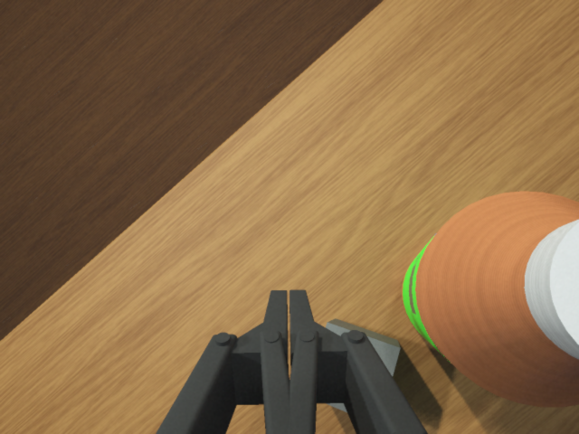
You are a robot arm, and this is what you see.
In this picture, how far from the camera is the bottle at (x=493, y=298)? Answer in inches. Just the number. 3.7
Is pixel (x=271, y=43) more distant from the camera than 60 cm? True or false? true
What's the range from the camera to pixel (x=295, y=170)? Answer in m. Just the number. 0.279
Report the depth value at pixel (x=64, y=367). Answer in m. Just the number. 0.290
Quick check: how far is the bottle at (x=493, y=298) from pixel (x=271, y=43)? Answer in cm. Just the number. 109.0
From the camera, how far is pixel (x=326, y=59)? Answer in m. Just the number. 0.291
